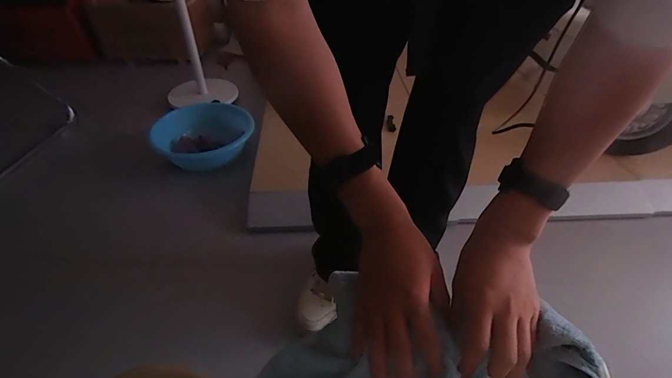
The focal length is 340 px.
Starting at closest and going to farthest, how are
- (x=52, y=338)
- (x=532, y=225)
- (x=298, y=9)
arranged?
(x=298, y=9), (x=532, y=225), (x=52, y=338)

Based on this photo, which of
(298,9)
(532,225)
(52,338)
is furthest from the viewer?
(52,338)

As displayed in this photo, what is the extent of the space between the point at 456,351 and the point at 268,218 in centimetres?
80.0

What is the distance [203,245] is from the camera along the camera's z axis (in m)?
1.032

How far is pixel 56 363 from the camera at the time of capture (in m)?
0.840

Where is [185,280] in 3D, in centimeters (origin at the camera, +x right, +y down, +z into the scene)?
(-44.5, 27.0, 99.9)

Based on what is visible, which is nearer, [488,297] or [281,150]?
[488,297]

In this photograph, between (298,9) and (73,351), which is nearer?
(298,9)

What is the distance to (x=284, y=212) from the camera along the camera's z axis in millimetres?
1072

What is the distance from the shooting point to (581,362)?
0.282 metres

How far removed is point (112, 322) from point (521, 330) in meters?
0.995

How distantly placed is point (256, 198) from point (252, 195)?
0.017 meters

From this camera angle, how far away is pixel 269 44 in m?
0.287

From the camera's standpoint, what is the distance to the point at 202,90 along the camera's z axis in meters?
1.423

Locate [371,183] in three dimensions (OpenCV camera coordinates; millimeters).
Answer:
(35, -5, 333)

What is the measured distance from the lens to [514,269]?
319 millimetres

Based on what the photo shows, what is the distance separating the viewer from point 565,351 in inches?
11.45

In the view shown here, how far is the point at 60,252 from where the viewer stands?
1039 mm

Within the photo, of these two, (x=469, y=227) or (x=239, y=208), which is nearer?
(x=469, y=227)

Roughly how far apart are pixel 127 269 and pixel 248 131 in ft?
1.773

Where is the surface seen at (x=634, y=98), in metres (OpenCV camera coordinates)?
(0.246, -0.075, 0.279)

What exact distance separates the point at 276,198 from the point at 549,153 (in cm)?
83.3

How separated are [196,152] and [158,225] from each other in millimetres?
269
